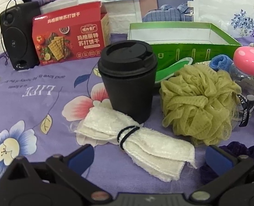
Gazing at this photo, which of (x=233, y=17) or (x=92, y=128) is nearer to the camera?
(x=92, y=128)

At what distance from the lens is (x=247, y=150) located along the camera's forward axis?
0.161 meters

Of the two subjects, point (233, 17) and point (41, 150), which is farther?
point (233, 17)

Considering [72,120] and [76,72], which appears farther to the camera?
[76,72]

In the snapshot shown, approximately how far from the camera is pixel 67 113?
1.060 ft

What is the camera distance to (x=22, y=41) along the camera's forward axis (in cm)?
44.9

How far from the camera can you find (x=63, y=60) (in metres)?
0.503

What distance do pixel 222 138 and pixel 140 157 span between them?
11.3 cm

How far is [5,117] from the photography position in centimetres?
33.2

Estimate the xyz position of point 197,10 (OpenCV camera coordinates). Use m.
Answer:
(0.221, -0.306, 0.465)

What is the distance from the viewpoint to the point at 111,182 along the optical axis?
0.687 feet

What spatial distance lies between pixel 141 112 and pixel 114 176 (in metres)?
0.109

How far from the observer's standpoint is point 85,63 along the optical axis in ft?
1.542

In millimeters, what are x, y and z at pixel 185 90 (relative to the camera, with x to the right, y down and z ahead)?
(74, -16, 210)

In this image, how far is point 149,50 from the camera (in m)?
0.226

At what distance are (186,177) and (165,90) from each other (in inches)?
4.72

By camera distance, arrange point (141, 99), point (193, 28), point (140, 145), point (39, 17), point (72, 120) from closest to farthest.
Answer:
1. point (140, 145)
2. point (141, 99)
3. point (72, 120)
4. point (39, 17)
5. point (193, 28)

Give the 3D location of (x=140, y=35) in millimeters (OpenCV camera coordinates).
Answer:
(40, -220, 531)

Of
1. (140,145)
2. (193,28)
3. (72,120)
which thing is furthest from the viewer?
(193,28)

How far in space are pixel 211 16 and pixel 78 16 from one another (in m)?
0.427

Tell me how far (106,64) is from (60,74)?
0.272 m

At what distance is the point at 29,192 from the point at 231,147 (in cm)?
21.6

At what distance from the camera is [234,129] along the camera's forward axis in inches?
9.68
